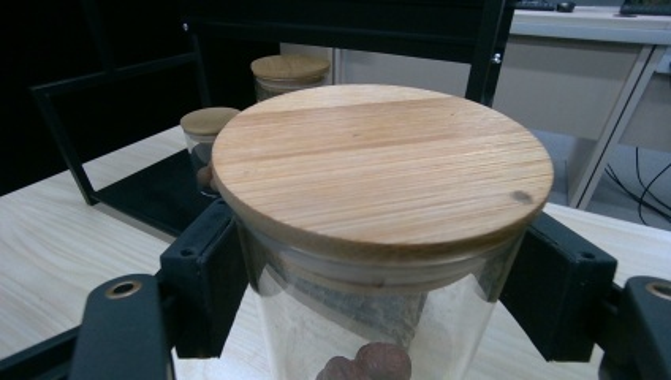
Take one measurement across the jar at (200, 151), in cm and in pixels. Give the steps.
Real size ≈ 8.7 cm
Edge pixels: (194, 181), (211, 109)
Apparent size = √((211 − 194)² + (181 − 109)²) = 74 px
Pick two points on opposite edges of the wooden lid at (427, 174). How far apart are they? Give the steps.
Real size ≈ 5.1 cm
Edge pixels: (217, 174), (551, 174)
Apparent size = 551 − 217 = 334 px
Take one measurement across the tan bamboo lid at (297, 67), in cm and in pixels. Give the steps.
Real size ≈ 6.3 cm
Edge pixels: (252, 67), (328, 67)
Apparent size = 328 − 252 = 76 px
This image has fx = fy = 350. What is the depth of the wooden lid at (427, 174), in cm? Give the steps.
Depth = focal length × real size / apparent size = 350 × 5.1 / 334 = 5.3 cm
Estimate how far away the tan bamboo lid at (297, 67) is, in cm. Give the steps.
Depth = focal length × real size / apparent size = 350 × 6.3 / 76 = 29.0 cm
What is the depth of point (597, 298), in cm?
6.6
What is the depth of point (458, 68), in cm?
144.9
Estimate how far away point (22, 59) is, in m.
0.816
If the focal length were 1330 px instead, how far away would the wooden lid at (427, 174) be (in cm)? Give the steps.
Depth = focal length × real size / apparent size = 1330 × 5.1 / 334 = 20.3 cm
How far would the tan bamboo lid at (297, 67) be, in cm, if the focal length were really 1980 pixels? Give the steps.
Depth = focal length × real size / apparent size = 1980 × 6.3 / 76 = 164.1 cm
